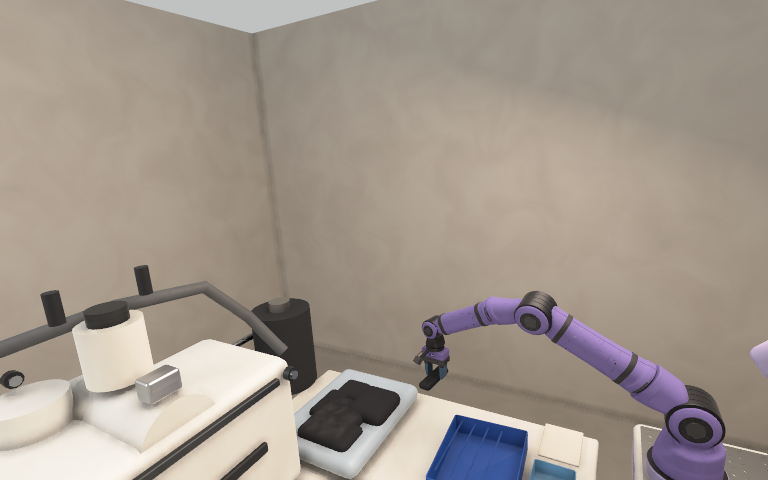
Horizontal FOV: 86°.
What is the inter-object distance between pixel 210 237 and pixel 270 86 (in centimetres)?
144.2

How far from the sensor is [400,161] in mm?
3227

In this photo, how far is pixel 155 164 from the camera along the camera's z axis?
2.969 meters

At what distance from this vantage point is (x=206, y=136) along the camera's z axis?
3.319 m

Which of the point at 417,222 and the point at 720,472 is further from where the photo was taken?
the point at 417,222

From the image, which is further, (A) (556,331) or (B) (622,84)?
(B) (622,84)

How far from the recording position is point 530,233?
2863 millimetres

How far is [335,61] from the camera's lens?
331.1 cm

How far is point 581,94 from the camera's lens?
8.288 ft

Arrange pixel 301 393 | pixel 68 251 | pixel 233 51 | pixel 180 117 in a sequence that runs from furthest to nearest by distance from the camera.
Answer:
pixel 233 51 > pixel 180 117 > pixel 68 251 > pixel 301 393

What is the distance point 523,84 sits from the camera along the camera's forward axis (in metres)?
2.673

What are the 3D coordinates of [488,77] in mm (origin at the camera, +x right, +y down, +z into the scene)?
(701, -1089, 2768)

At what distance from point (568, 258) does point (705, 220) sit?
0.766m

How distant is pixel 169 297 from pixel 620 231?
8.282ft

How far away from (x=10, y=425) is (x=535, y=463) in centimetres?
148.7

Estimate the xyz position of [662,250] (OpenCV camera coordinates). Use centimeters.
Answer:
(168.7, 6.4, 250.1)

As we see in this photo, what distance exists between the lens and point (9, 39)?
2231 mm

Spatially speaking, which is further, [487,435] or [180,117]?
[180,117]

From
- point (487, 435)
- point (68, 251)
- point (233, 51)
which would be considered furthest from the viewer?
point (233, 51)

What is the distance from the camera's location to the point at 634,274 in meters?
2.605

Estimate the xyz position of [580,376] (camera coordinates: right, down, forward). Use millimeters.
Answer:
(1387, 964, 2915)

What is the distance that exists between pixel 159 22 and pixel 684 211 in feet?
12.001

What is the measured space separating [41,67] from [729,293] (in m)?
4.161
